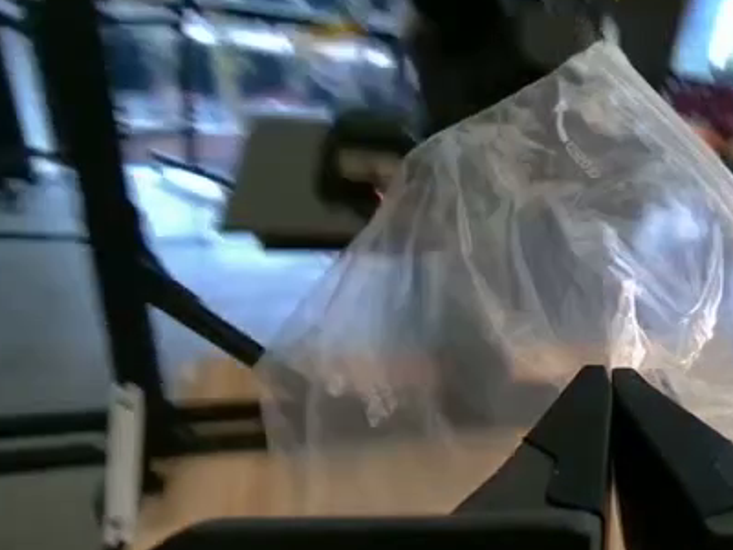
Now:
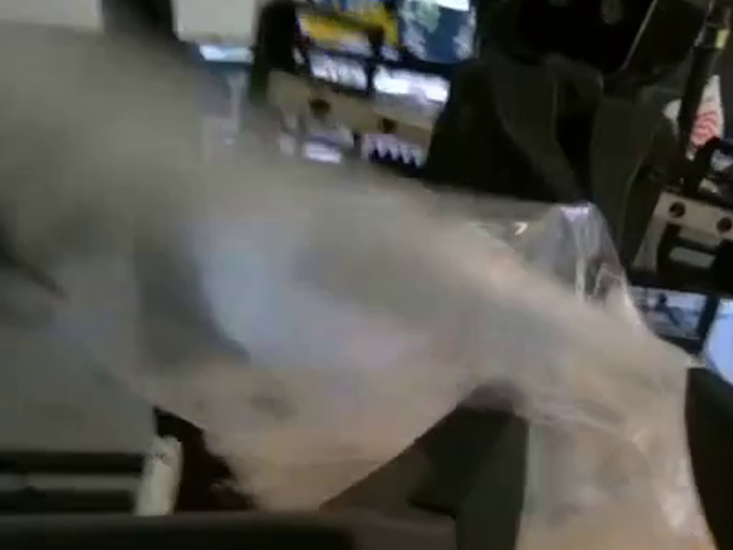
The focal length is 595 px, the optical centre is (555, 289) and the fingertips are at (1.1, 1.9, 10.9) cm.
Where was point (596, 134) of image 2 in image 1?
[525, 44]
